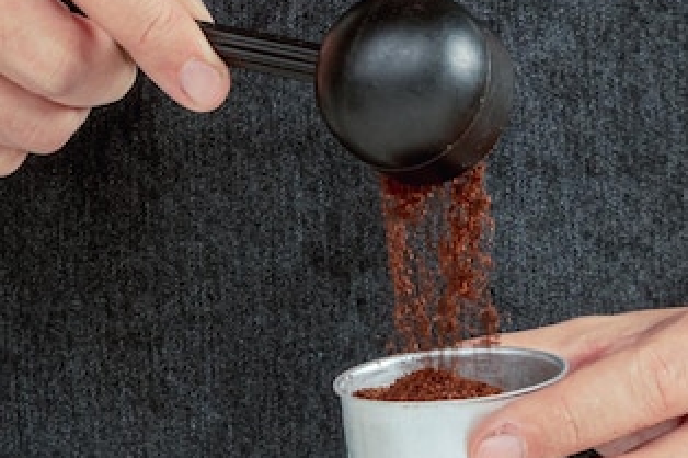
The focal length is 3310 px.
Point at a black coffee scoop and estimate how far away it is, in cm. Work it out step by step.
Location: (395, 82)
Edges: (202, 29), (509, 110)
Size in pixels = √((509 − 202)² + (110 − 29)²) = 318 px
True size ≈ 7.9 cm
Depth = focal length × true size / size in pixels = 3310 × 7.9 / 318 = 82.2 cm
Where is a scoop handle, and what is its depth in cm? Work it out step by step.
Location: (264, 51)
Edges: (200, 29), (316, 66)
Size in pixels = √((316 − 200)² + (66 − 29)²) = 122 px
True size ≈ 3.1 cm
Depth = focal length × true size / size in pixels = 3310 × 3.1 / 122 = 84.1 cm
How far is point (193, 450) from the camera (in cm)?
104.9
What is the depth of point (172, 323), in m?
1.046
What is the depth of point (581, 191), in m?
1.035
